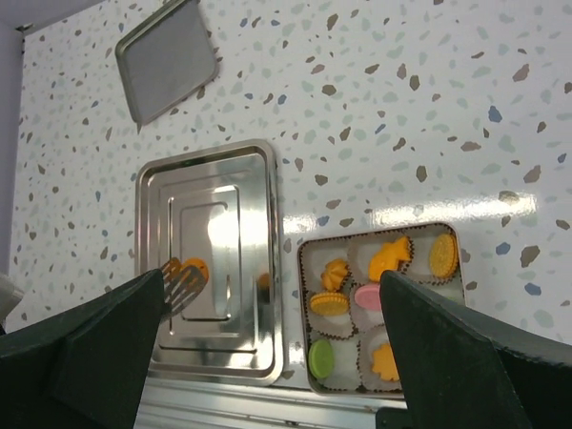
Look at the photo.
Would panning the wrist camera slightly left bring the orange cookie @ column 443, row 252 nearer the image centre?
No
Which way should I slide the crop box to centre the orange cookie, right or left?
Right
